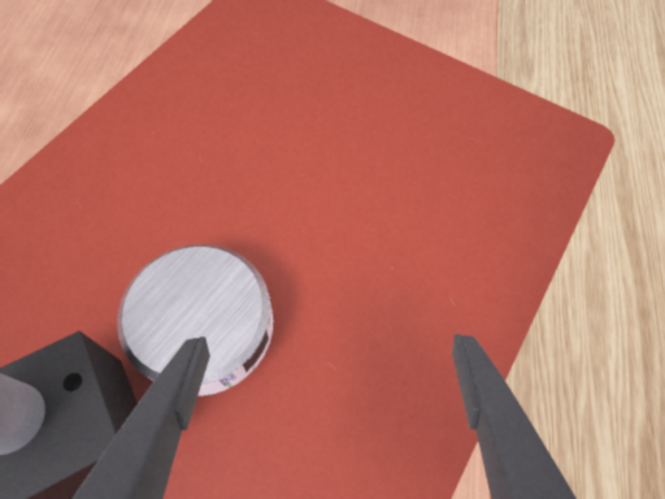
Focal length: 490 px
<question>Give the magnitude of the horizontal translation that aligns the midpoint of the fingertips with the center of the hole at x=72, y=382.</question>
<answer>12 centimetres</answer>
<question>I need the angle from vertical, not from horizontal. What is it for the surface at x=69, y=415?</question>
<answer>90°</answer>
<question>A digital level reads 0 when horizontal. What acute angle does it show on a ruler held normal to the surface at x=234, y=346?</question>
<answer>90°</answer>
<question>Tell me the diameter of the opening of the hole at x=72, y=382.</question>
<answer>1 centimetre</answer>
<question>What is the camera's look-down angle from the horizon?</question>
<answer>63°</answer>
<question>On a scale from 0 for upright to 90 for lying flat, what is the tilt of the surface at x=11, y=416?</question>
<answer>0°</answer>
